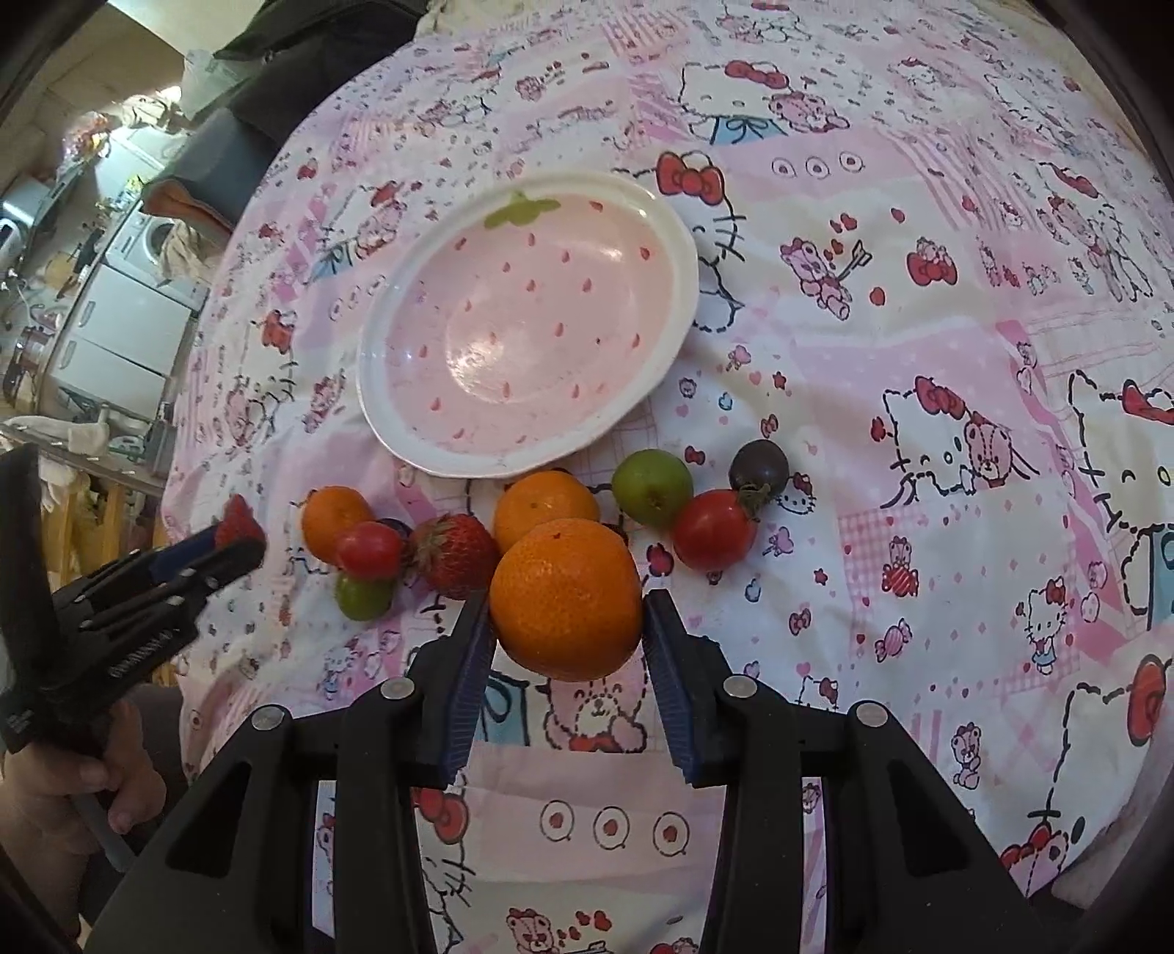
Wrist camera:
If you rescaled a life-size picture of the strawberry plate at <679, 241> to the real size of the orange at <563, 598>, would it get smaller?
Yes.
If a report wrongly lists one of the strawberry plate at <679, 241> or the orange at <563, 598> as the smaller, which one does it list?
The strawberry plate.
